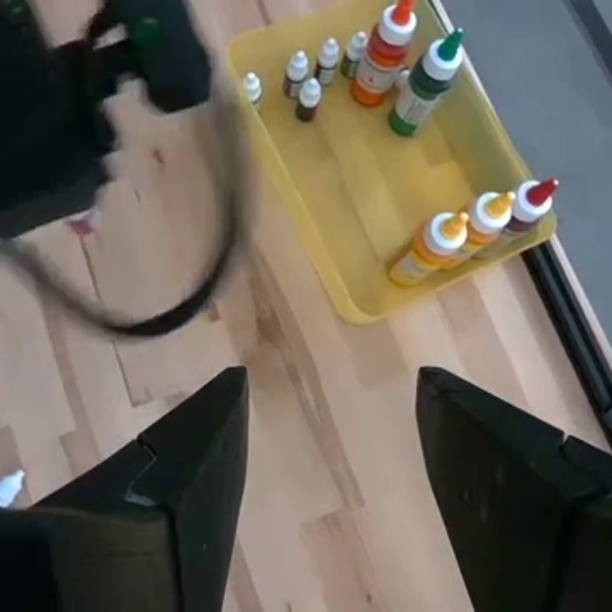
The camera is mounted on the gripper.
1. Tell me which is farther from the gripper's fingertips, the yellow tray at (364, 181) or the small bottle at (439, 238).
yellow tray
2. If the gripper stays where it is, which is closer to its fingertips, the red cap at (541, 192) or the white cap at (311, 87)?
red cap
